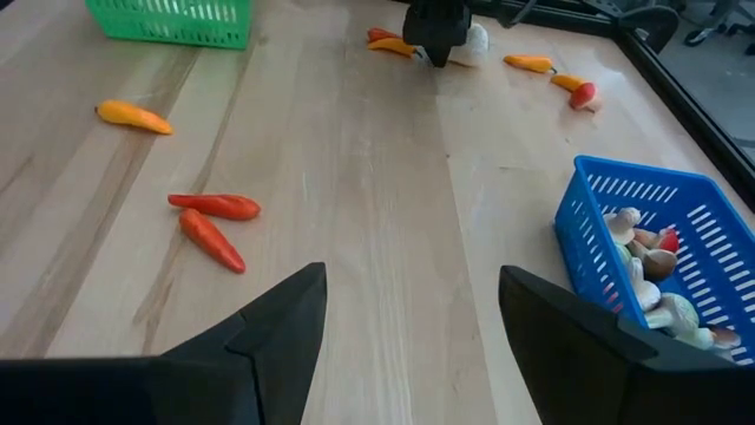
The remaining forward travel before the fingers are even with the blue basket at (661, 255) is 146 mm.
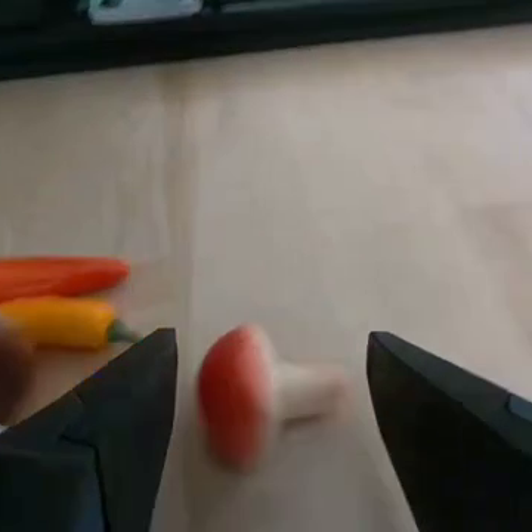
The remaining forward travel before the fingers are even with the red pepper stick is 25 mm.
